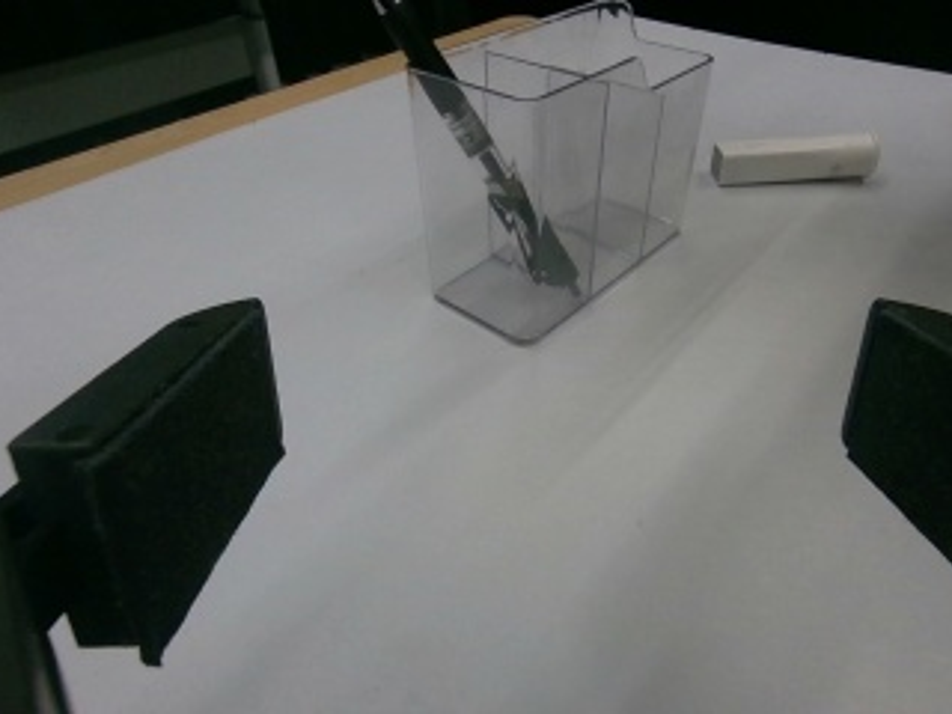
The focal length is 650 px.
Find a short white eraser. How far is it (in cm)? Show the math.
Position in the image: (822, 156)
Edges: (711, 164), (878, 154)
Span in pixels = sqrt((878 - 711)^2 + (164 - 154)^2) = 167 px
Actual span: about 9.3 cm
Distance = focal length * actual span / span in pixels = 650 * 9.3 / 167 = 36.2 cm
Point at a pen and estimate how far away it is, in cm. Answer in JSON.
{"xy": [551, 269], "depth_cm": 25.6}
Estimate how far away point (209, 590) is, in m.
0.19
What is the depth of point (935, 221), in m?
0.34
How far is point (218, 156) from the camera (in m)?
0.41
